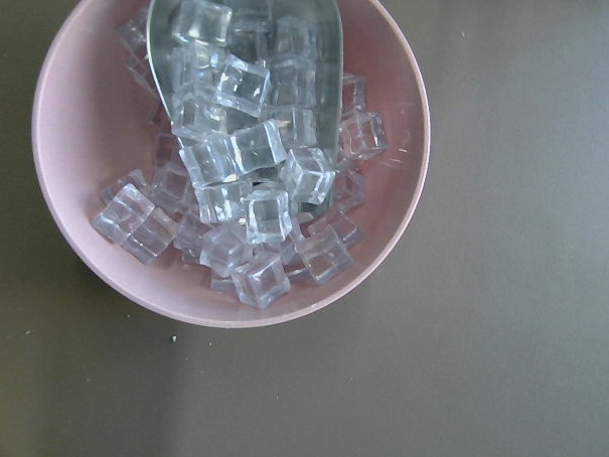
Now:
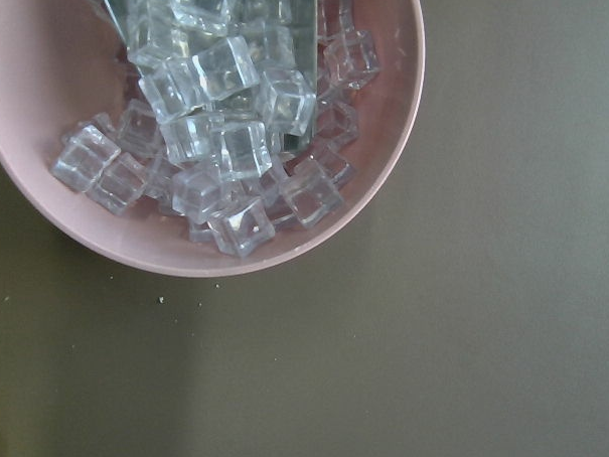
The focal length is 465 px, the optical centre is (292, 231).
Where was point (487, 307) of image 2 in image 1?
[472, 356]
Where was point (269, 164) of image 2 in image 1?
[290, 227]
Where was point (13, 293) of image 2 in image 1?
[34, 328]
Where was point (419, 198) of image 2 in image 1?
[414, 254]
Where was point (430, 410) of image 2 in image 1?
[418, 450]
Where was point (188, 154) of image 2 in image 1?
[220, 216]
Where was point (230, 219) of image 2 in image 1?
[253, 275]
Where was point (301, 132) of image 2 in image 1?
[319, 201]
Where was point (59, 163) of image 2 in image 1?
[101, 218]
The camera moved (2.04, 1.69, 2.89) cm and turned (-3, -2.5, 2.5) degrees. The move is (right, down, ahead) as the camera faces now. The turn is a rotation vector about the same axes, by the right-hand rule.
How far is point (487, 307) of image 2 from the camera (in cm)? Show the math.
Same point in image 1: (472, 356)
Lens distortion: small
Corrected for the turn = (472, 356) rotated by (3, 2.5, -2.5) degrees = (498, 324)
Shift in y = 324 - 307 = 17 px
Pixels from centre = 324 - 231 = 93 px
Depth = (focal length * move down - pixels from centre * move ahead) / shift = (465 * 1.69 - 93 * 2.89) / 17 = (785.85 - 268.77) / 17 = 517.08 / 17 = 30.4 cm
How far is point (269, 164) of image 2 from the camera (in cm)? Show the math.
Same point in image 1: (290, 227)
Lens distortion: small
Corrected for the turn = (290, 227) rotated by (3, 2.5, -2.5) degrees = (310, 202)
Shift in x = 310 - 269 = 41 px
Pixels from centre = 310 - 292 = 18 px
Depth = (focal length * move right - pixels from centre * move ahead) / shift = (465 * 2.04 - 18 * 2.89) / 41 = (948.6 - 52.02) / 41 = 896.58 / 41 = 21.9 cm
